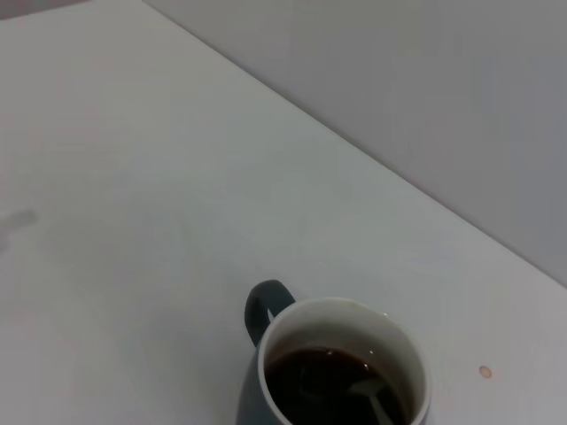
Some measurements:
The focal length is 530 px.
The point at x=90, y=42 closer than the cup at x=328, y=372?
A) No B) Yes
A
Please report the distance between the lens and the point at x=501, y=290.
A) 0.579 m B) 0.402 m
B
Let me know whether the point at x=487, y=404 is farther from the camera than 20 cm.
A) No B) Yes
B
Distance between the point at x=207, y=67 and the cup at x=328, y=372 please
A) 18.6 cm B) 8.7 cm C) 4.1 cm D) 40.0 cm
D
